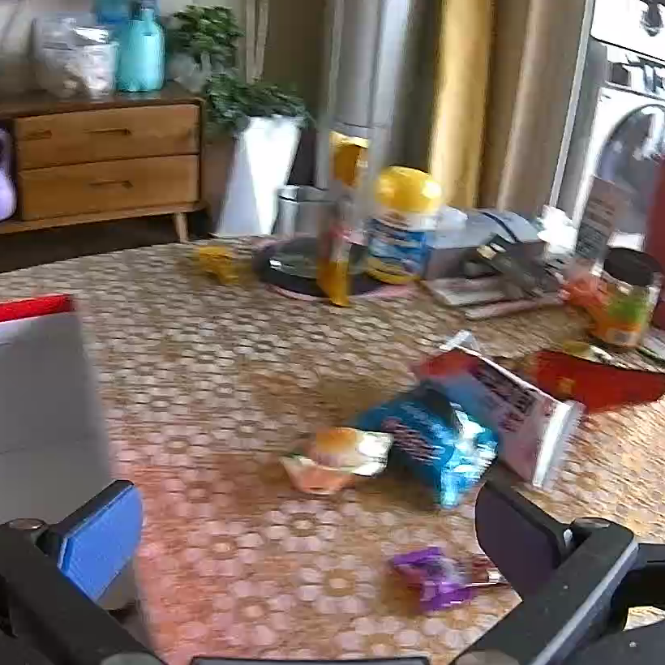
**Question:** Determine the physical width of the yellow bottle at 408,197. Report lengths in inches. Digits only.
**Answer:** 2.3

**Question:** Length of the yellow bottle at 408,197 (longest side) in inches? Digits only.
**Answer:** 4.4

